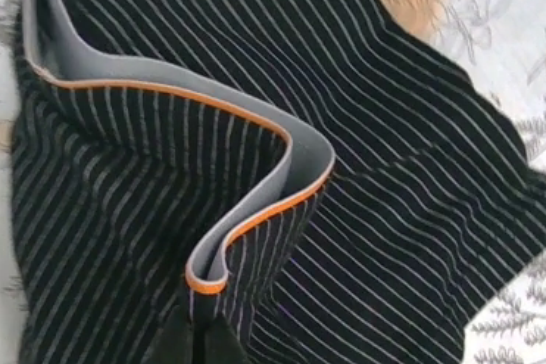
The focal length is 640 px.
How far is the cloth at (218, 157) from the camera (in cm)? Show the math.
Actual size ≈ 19.1 cm
Opposite edges: (12, 155), (526, 162)
Size in the image = √((526 - 12)² + (162 - 155)²) = 514 px
Depth = focal length · actual size / size in the image = 640 · 19.1 / 514 = 23.8 cm
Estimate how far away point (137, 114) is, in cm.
20.9
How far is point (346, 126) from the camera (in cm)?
23.6
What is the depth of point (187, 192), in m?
0.222
